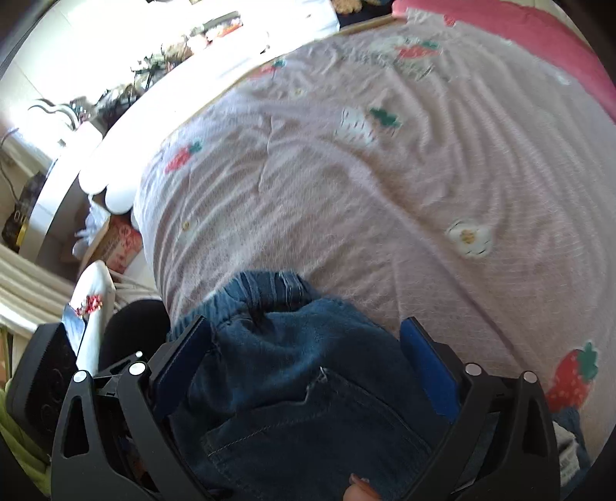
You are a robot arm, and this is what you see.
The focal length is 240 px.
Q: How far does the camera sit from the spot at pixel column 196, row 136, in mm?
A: Somewhere near 315 millimeters.
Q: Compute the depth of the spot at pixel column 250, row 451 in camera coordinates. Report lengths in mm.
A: Estimated at 79 millimeters.
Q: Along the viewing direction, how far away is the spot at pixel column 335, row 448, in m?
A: Approximately 0.078 meters.
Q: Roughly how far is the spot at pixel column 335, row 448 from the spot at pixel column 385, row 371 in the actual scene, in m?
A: My estimate is 0.043 meters.
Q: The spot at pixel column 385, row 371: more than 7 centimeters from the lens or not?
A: Yes
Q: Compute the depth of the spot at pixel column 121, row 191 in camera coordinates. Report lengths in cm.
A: Estimated at 90.4 centimeters.
